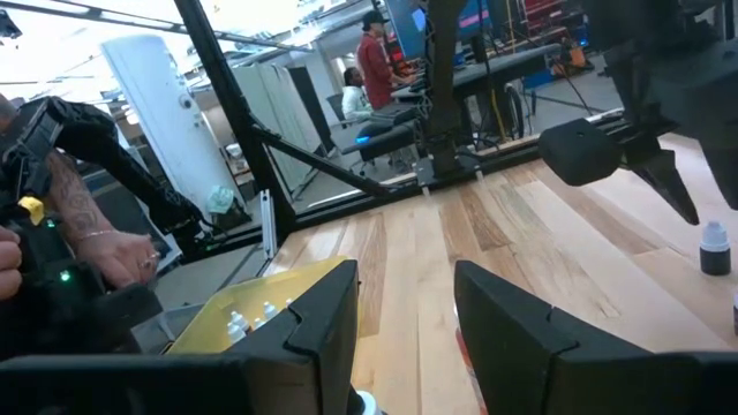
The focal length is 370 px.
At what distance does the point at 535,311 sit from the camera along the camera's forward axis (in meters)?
0.07

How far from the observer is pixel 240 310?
17.79 inches

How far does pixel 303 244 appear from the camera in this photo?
0.71 m

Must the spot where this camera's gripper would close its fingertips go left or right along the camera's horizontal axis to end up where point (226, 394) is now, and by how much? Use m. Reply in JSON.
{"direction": "left", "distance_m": 0.024}

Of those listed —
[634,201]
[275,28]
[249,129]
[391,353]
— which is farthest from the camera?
[275,28]

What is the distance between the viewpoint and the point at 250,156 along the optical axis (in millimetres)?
742

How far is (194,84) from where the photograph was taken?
11.439 feet

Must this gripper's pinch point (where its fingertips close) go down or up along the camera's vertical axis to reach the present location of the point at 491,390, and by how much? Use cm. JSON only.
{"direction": "down", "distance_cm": 2.1}

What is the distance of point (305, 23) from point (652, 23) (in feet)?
14.68

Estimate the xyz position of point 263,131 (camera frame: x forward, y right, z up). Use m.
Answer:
(0.735, -0.209, 0.152)

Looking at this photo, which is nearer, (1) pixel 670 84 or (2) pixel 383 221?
(1) pixel 670 84

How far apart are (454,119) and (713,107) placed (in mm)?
471

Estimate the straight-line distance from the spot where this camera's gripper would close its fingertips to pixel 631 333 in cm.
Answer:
27.6

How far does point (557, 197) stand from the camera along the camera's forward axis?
1.768 feet

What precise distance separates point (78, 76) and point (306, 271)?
4.23m

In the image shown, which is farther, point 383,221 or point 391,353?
point 383,221

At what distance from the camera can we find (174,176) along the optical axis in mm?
3290

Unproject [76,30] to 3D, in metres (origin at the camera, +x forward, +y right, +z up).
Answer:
(3.279, -2.600, 1.586)

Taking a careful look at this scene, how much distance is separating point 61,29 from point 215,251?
12.418ft

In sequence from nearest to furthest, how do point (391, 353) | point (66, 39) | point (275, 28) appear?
point (391, 353) → point (66, 39) → point (275, 28)

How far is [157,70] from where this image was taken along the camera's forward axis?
3.17 metres

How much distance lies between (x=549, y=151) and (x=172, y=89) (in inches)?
142.82

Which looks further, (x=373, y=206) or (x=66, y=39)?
(x=66, y=39)

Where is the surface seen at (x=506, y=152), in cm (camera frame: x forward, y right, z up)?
(75.6, 27.8, 11.5)

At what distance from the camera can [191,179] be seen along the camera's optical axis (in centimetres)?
338.7

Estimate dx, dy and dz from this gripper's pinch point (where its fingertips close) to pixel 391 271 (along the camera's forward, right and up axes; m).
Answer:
(0.396, 0.019, -0.065)

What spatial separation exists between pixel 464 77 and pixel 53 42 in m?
3.91
